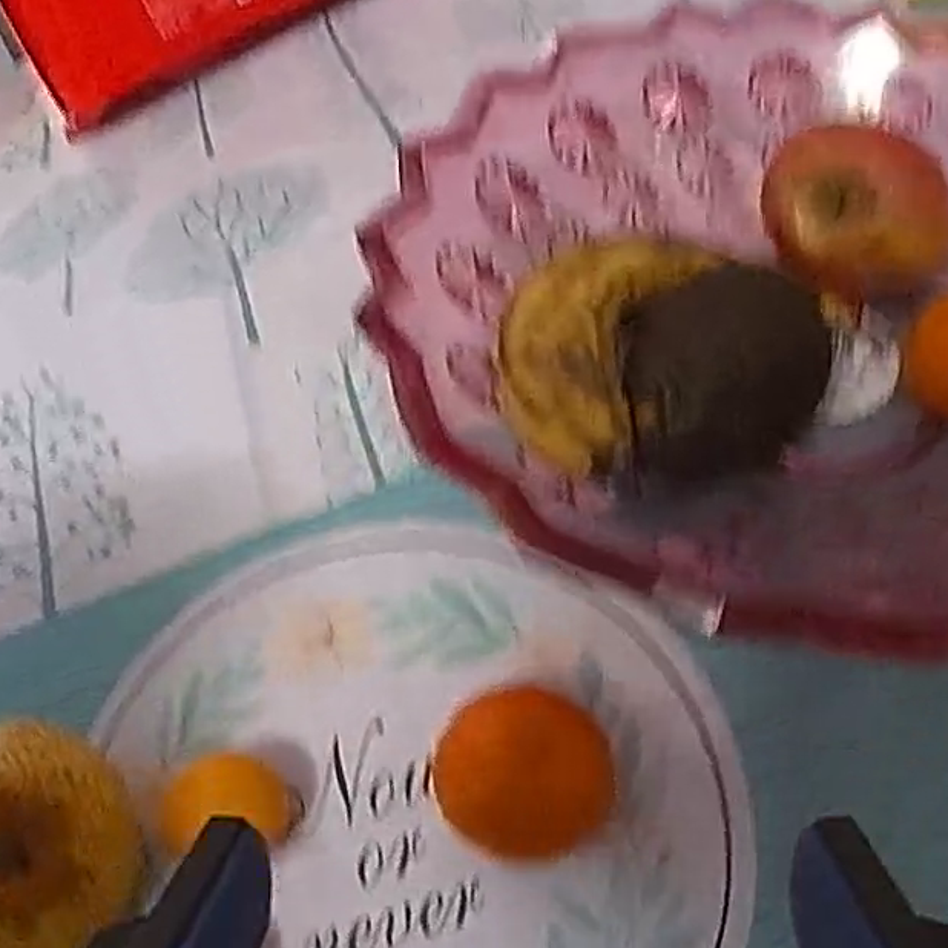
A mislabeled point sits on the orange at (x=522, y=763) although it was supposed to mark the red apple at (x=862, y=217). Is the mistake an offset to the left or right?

left

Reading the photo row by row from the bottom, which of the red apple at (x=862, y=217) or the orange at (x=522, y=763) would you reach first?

the orange

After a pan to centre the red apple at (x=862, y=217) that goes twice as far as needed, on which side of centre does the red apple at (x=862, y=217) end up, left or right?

left

